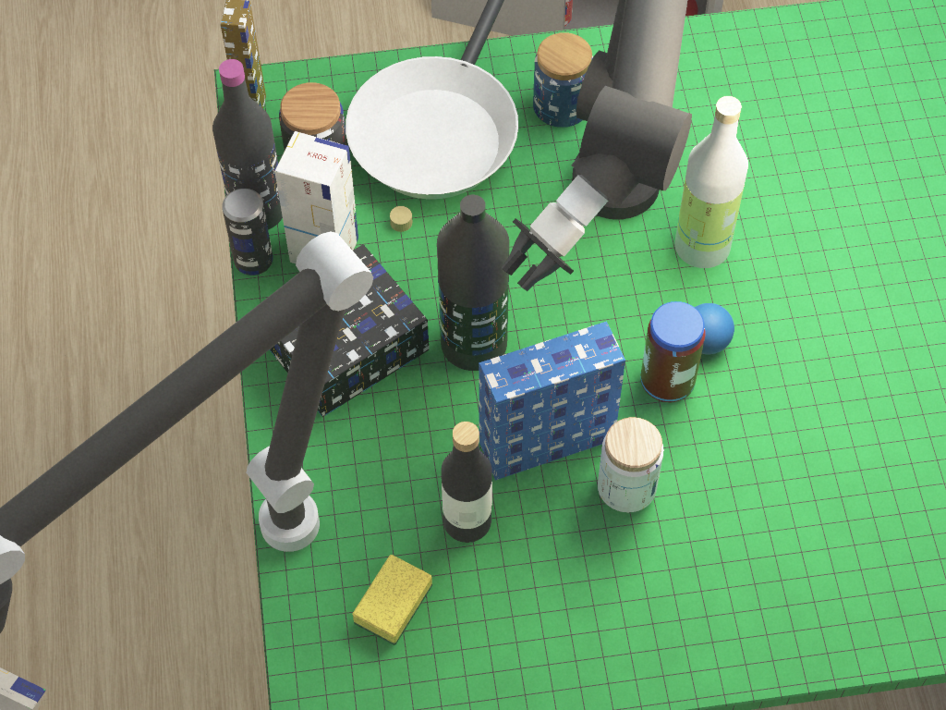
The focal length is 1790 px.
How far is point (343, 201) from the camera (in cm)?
230.9
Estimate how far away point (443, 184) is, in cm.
247.9
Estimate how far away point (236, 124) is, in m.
2.263
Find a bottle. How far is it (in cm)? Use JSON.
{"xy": [473, 286], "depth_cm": 215.6}
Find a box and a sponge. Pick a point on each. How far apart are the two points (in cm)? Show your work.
Box: at (316, 191), depth: about 224.9 cm
Sponge: at (393, 599), depth: about 213.9 cm
Offset across the image: about 50.8 cm
Depth offset = 224.9 - 213.9 = 11.0 cm
Total distance = sqrt(offset across the image^2 + depth offset^2) = sqrt(50.8^2 + 11.0^2) = 52.0 cm
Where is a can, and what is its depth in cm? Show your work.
Location: (248, 231)
Opposite edges: (228, 235), (267, 228)
Apparent size = sqrt((267 - 228)^2 + (235 - 228)^2) = 40 px
True size: about 5.1 cm
Depth = focal length * true size / apparent size = 1790 * 5.1 / 40 = 228.2 cm
